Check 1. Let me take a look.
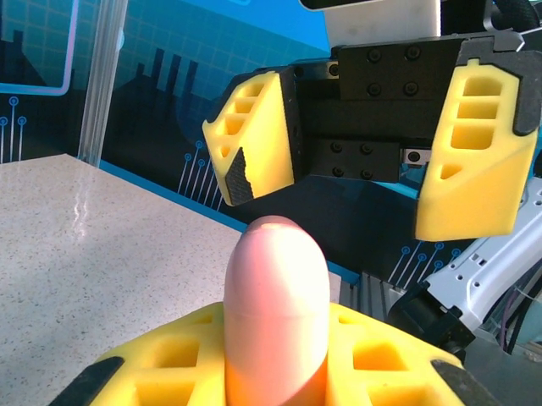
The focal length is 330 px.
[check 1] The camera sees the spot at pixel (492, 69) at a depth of 0.108 m.
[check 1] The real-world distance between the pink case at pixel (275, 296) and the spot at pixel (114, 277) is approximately 0.472 m.
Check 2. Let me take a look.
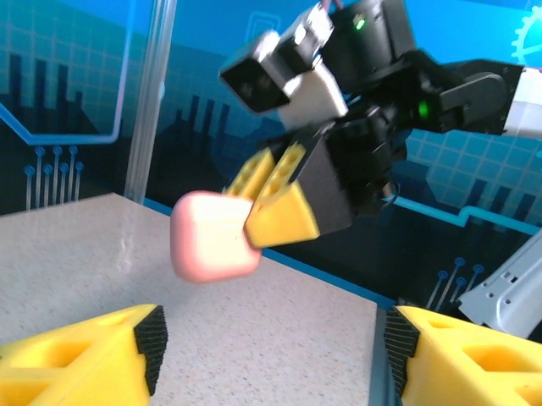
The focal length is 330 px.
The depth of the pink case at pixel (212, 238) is 0.158 m.
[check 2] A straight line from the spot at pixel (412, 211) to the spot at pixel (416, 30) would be 0.354 m long.
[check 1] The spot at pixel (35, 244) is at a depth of 0.470 m.
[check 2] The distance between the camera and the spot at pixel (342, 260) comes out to 0.759 m.
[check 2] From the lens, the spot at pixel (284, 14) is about 0.710 m away.
